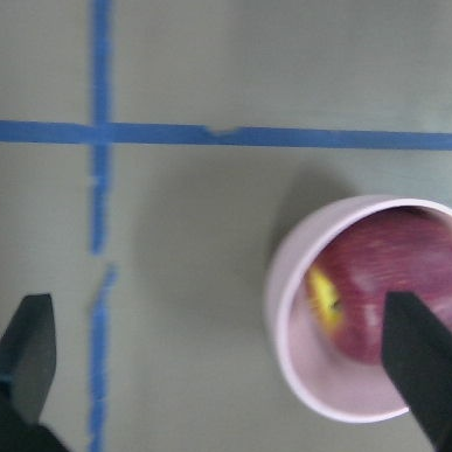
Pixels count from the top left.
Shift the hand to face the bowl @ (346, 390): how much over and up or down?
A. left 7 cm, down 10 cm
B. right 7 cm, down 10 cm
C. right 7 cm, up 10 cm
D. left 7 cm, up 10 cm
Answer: B
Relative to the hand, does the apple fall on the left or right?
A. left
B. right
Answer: B
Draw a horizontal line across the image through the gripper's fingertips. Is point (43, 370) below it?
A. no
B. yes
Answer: B
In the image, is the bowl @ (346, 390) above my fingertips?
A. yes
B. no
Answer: B
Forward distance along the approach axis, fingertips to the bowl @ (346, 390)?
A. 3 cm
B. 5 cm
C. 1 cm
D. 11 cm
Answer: D
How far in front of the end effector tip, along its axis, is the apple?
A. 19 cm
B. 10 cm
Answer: B
